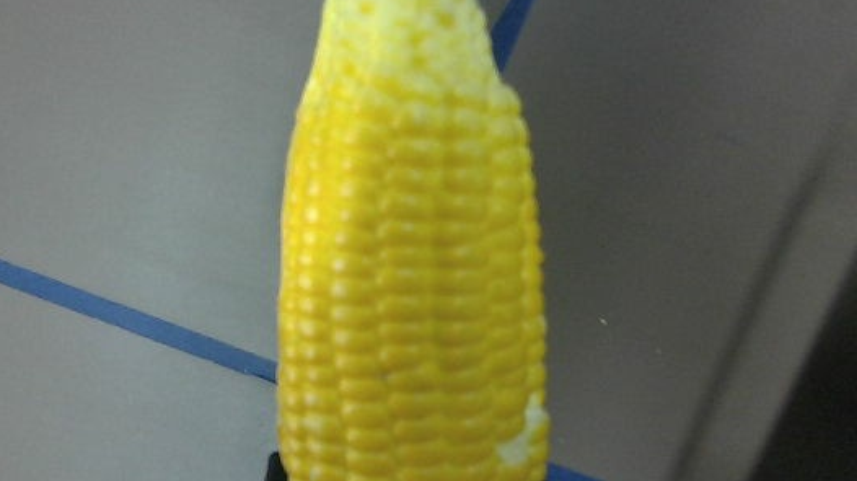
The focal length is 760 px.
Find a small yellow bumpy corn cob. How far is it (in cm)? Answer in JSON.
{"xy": [413, 426], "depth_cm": 12.7}
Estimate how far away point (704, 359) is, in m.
0.303
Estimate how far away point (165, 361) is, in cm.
31.5
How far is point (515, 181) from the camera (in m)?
0.133
